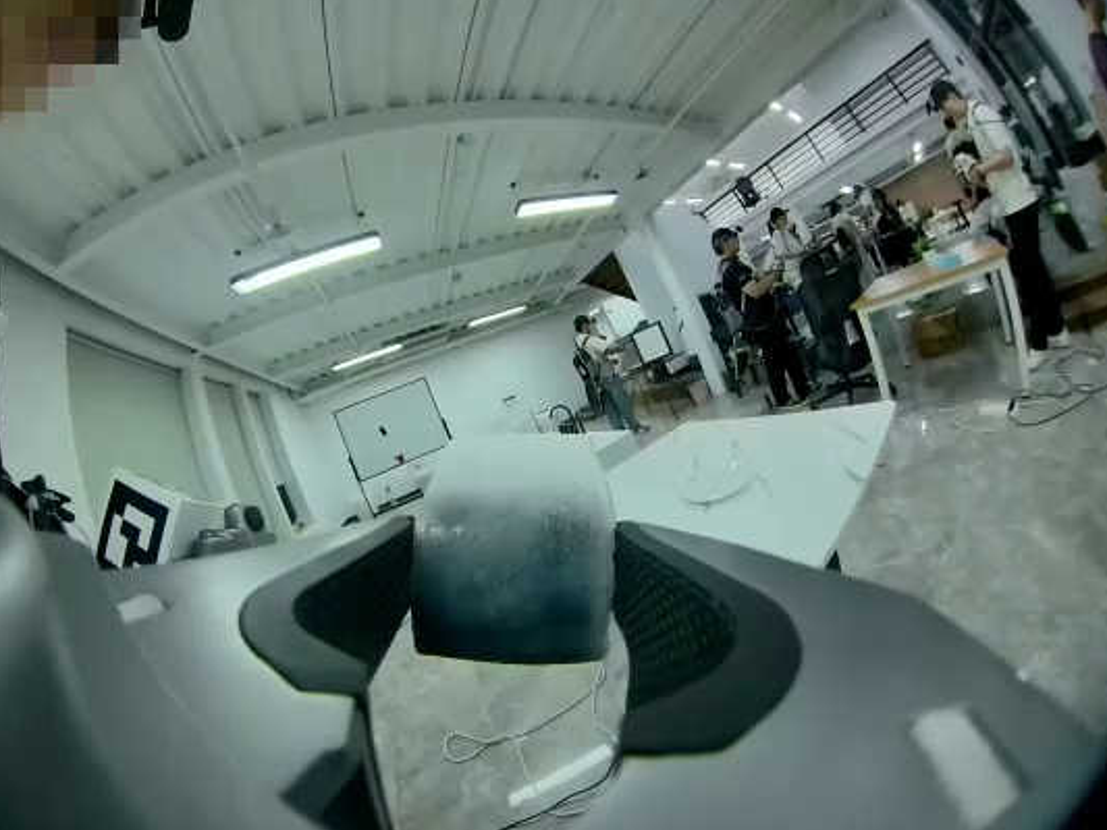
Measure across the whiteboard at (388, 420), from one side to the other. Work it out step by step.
Physical size ≈ 87.2 cm
Edge pixels: (378, 396), (405, 461)
Apparent size = √((405 − 378)² + (461 − 396)²) = 70 px
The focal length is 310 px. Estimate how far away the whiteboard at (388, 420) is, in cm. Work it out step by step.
Depth = focal length × physical size / apparent size = 310 × 87.2 / 70 = 386.2 cm
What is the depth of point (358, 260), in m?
2.839
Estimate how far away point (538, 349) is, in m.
5.103
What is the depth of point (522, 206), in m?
2.588
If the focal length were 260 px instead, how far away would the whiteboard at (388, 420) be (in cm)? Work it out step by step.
Depth = focal length × physical size / apparent size = 260 × 87.2 / 70 = 323.9 cm
